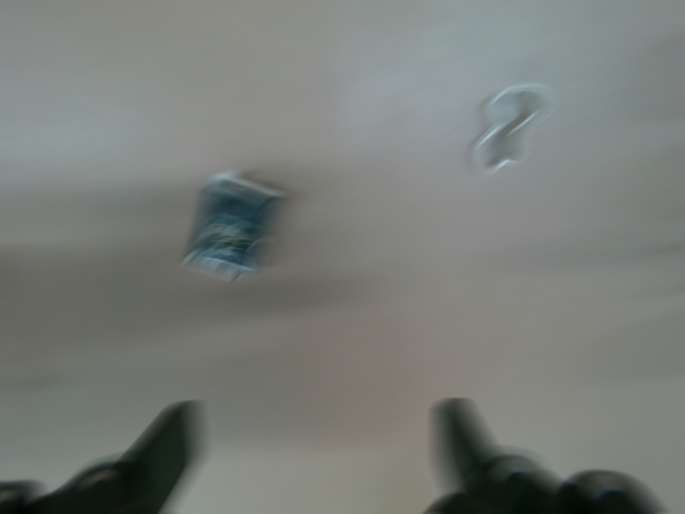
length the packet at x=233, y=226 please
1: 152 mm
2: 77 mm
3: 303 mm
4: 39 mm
2: 77 mm
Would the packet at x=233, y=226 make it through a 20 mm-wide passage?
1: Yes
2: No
2: No
